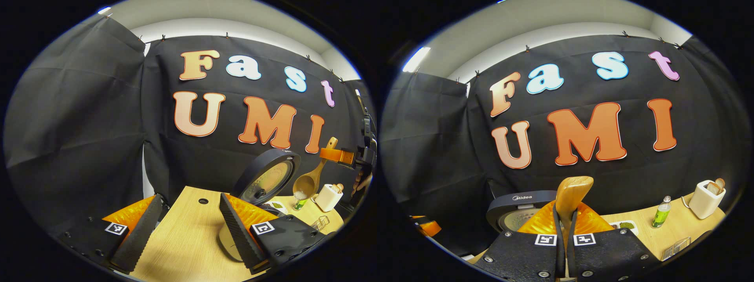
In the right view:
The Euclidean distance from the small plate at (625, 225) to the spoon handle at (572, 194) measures 58.7 cm.
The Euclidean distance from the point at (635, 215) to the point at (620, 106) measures 66.3 cm.
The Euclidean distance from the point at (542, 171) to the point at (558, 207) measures 64.3 cm.
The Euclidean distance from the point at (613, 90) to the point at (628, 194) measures 62.2 cm.
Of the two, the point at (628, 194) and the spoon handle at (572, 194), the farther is the point at (628, 194).
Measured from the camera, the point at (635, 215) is 48.9 cm away.
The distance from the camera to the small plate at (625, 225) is 41.8 cm.
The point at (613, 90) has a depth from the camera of 54.9 cm.
